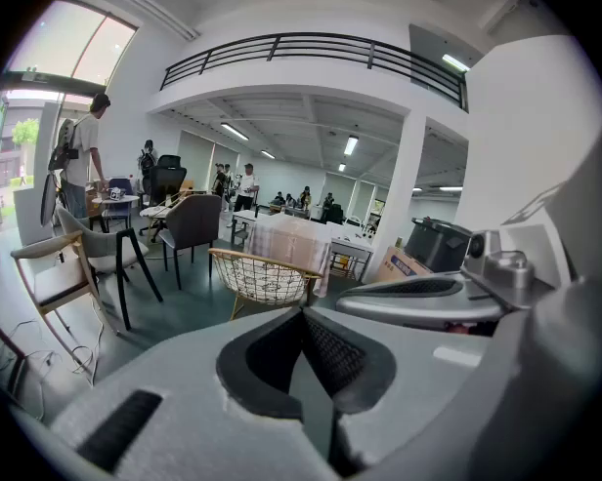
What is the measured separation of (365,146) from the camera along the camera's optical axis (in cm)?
330.3

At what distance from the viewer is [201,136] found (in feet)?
11.664

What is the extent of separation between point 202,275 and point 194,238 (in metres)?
0.513

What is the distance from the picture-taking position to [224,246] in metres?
2.058

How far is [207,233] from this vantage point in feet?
3.536

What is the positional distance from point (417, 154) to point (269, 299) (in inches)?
82.84

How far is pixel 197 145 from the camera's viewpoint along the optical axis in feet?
11.987

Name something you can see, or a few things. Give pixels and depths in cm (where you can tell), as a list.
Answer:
- clothed table (294, 240): 109.4 cm
- chair (262, 277)

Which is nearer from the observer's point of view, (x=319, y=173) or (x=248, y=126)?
(x=248, y=126)

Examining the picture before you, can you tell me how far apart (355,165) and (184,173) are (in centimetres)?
500.7

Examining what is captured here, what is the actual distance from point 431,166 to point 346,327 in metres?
4.832

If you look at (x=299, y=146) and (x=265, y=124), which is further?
(x=299, y=146)

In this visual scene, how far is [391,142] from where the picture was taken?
2356 mm

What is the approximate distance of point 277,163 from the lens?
510.4 centimetres

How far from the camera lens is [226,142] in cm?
454.8

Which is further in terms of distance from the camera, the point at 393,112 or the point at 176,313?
the point at 393,112

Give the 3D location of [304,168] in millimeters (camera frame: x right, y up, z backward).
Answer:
(123, 2629, -5009)

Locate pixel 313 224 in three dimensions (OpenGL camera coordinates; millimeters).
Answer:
(127, 163, -1523)
